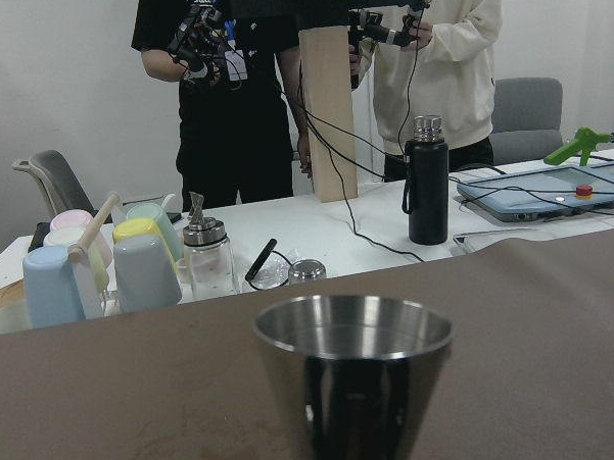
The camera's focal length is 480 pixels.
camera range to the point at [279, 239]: 97 centimetres.
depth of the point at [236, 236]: 101 centimetres.
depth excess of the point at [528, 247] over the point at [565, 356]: 18 centimetres.
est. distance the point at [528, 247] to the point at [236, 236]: 61 centimetres.
